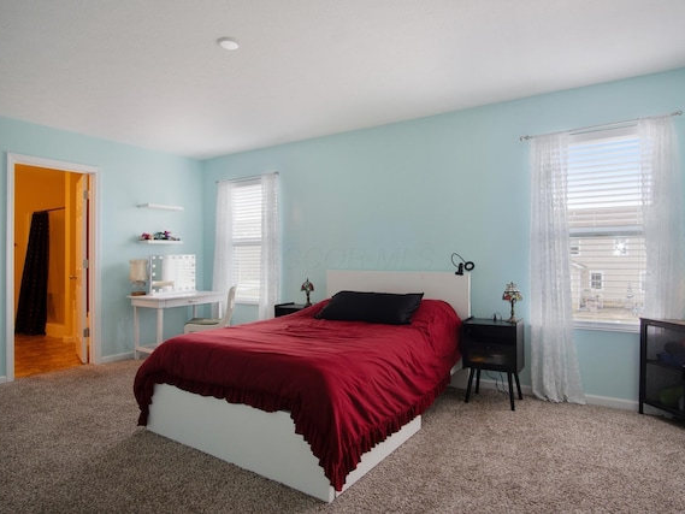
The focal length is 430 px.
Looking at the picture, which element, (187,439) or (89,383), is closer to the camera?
(187,439)

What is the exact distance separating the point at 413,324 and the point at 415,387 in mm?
709

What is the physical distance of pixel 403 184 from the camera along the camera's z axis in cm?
436

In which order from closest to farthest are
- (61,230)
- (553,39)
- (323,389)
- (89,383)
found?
(323,389) < (553,39) < (89,383) < (61,230)

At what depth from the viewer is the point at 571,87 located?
3.51m

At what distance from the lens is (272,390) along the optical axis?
89.6 inches

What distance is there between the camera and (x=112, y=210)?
5.11 meters

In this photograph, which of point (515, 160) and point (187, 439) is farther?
point (515, 160)

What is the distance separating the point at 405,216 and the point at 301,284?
1.52m

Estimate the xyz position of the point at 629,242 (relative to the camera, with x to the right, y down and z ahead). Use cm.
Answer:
(225, -11, 332)

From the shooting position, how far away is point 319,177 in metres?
5.00

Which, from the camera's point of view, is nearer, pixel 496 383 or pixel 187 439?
pixel 187 439

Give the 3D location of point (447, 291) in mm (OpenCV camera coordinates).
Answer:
(973, 323, 3976)

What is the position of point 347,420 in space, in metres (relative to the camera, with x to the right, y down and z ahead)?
(0.03, 0.79, 2.08)

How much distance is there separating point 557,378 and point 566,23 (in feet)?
8.49

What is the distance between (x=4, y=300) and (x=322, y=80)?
3.67 m

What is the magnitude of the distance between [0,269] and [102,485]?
3.02 m

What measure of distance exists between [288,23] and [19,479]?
294 cm

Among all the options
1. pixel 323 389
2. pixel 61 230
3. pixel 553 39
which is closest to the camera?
pixel 323 389

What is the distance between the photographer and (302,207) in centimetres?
513

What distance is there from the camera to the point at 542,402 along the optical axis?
136 inches

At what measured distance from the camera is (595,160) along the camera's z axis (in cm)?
343

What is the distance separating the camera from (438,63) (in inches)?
122
